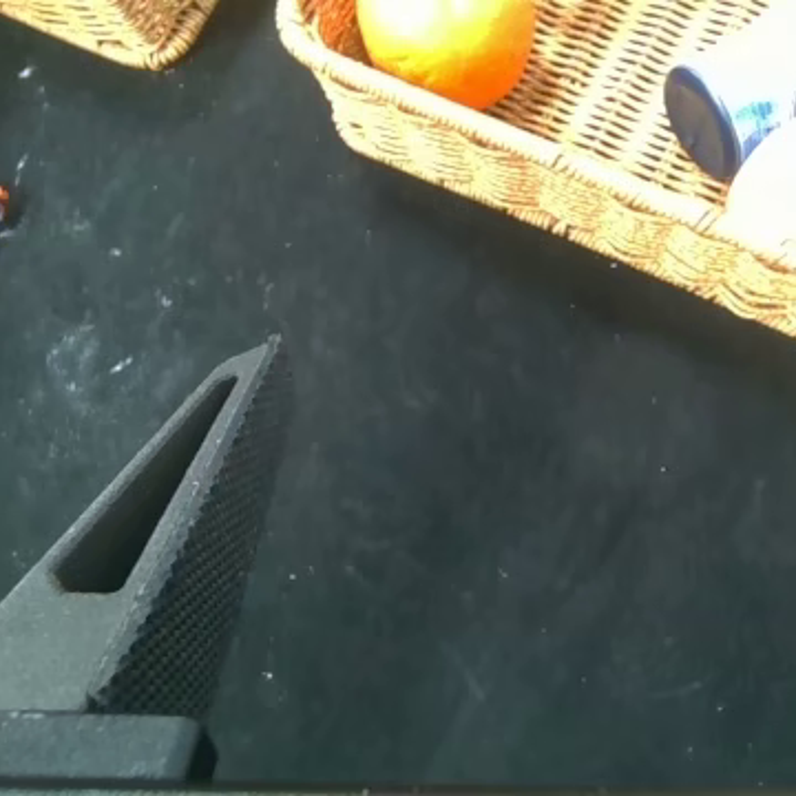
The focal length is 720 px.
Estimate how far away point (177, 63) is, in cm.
36.5
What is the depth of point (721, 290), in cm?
28.6
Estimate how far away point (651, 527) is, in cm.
28.6
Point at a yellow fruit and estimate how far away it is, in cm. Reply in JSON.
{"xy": [452, 45], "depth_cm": 27.2}
